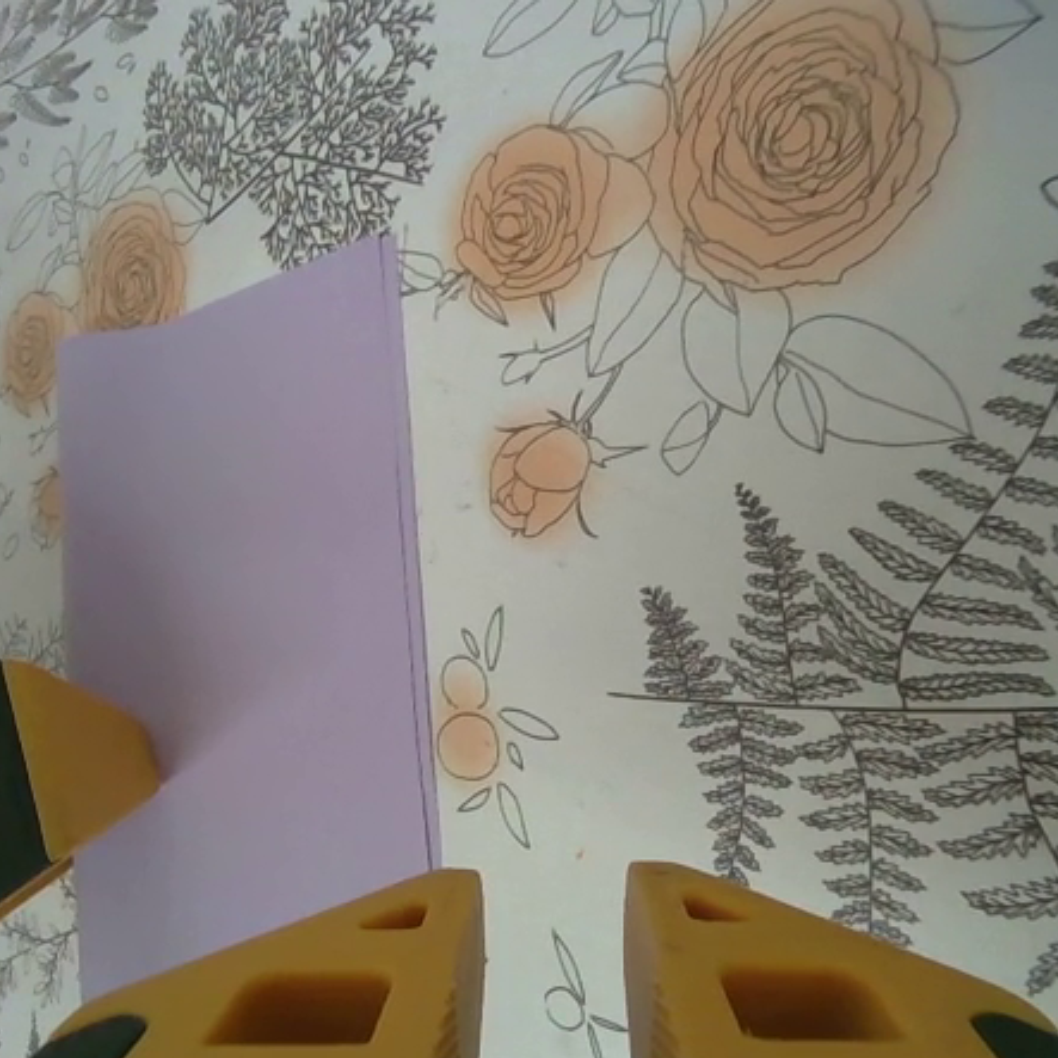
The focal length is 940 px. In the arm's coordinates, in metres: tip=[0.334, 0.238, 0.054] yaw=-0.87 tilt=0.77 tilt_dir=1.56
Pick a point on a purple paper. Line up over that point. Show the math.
Purple paper: at (242, 562)
Spot straight below the gripper: (728, 829)
Error right in the picture ≈ -0.100 m
Error up in the picture ≈ 0.038 m
Picture right, in the arm's axes = (cos(yaw), sin(yaw)) = (cos(-0.87), sin(-0.87)) = (0.645, -0.764)
Picture up, in the arm's axes = (-sin(yaw), cos(yaw)) = (0.764, 0.645)
Move = error right · picture right + error up · picture up = -0.100 · (0.645, -0.764) + 0.038 · (0.764, 0.645) = (-0.035, 0.101) m
Goal = tip + move = (0.334, 0.238) + (-0.035, 0.101) = (0.299, 0.339) m
Length of the move = √((-0.035)² + 0.101²) = 0.107 m
Lined up already (within 0.02 m)? 0.107 ≥ 0.02, so no
